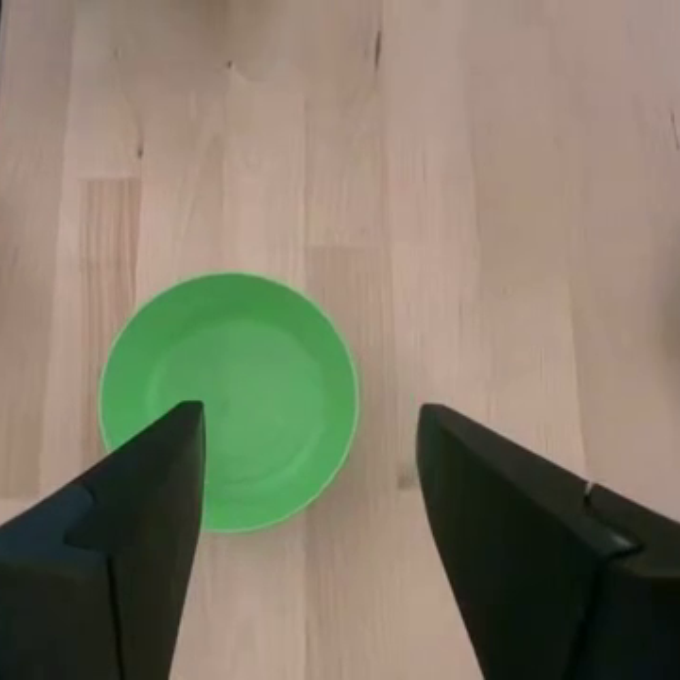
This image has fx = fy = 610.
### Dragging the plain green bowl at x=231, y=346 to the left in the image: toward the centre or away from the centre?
away from the centre

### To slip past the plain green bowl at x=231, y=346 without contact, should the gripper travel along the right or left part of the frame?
right

